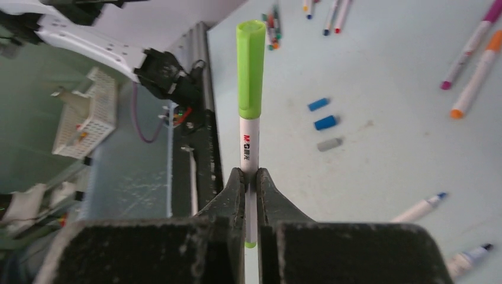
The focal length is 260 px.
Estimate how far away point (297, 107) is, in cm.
44.8
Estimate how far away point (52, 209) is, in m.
0.818
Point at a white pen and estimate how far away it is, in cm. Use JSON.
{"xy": [424, 207], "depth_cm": 28.1}
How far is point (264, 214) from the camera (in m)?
0.082
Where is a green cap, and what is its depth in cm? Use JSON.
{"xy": [251, 29], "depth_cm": 9.9}
